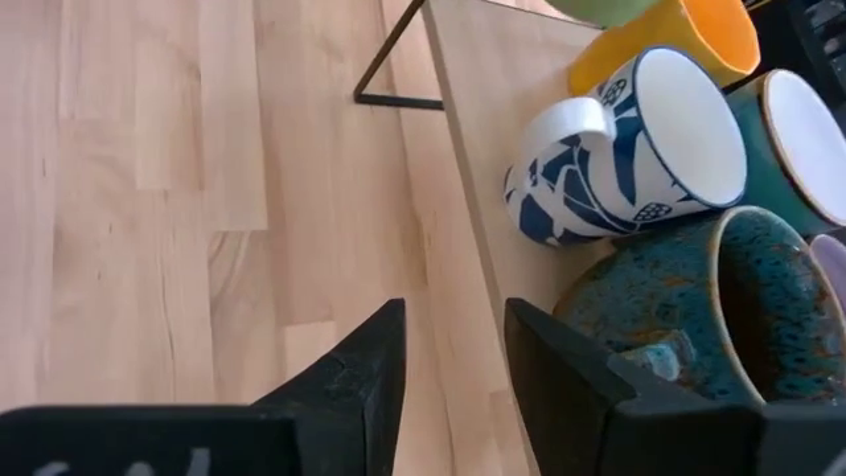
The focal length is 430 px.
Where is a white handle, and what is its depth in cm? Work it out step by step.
Location: (576, 114)
Edge pixels: (524, 135), (610, 115)
Size in pixels = √((610 - 524)² + (135 - 115)²) = 88 px
Actual size ≈ 3.9 cm
Distance = focal length · actual size / size in pixels = 430 · 3.9 / 88 = 19.1 cm
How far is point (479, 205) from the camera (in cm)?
27.4
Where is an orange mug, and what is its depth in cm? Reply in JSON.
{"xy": [718, 24], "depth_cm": 30.7}
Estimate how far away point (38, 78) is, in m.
0.310
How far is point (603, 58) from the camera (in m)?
0.322
